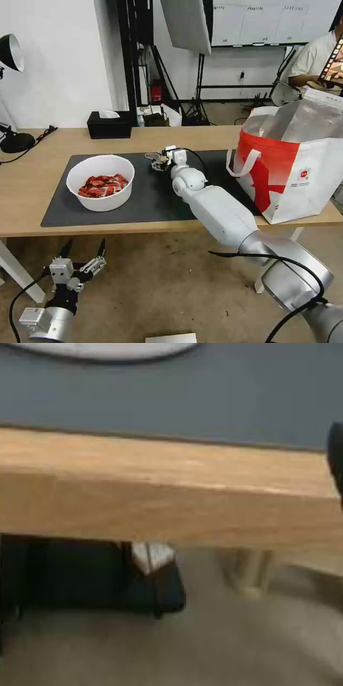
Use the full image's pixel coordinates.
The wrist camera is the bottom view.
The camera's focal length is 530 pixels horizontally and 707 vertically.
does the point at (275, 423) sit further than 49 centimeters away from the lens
No

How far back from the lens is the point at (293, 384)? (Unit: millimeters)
About 317 millimeters

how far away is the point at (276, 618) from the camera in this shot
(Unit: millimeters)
About 1423 millimeters

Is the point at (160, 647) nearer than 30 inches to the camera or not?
No

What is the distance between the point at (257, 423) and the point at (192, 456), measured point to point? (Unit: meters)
About 0.047 meters

